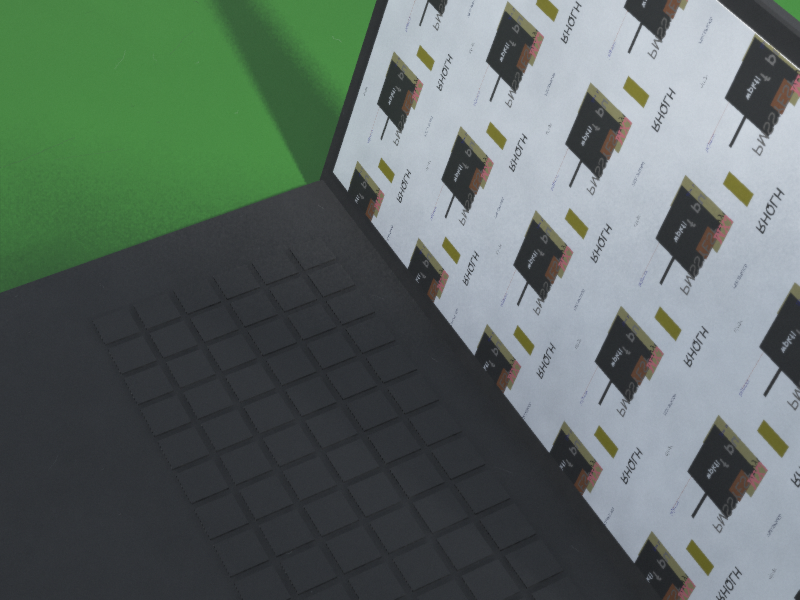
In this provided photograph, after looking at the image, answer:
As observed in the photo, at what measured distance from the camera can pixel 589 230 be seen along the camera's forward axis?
0.542 m

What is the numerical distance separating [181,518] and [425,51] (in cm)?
22.0

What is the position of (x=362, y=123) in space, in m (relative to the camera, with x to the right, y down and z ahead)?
(-0.017, -0.081, 0.665)

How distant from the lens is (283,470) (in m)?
0.579

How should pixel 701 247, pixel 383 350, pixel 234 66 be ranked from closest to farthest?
pixel 701 247, pixel 383 350, pixel 234 66

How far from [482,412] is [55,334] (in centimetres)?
18.9

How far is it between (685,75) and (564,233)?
8.6 centimetres

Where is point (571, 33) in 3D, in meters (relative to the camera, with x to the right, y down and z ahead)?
(0.064, -0.099, 0.540)

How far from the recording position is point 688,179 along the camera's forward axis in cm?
49.7

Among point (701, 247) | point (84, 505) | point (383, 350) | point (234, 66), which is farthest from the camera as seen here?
point (234, 66)

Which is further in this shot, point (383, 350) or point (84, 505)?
point (383, 350)

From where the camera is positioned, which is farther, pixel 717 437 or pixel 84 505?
pixel 84 505

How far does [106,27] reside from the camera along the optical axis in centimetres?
80.6

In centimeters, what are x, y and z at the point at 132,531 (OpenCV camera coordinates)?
(-10.3, 8.9, 55.9)

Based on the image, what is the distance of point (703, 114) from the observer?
1.602 ft

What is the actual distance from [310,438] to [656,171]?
18.1cm

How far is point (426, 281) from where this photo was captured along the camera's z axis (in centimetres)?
63.4

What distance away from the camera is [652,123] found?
1.669ft

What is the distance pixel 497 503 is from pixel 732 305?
0.134 m

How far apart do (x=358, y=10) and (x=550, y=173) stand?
0.295 m

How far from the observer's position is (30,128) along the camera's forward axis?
0.746 m

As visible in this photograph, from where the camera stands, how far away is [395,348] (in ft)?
2.045

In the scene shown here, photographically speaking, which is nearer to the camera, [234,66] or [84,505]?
[84,505]
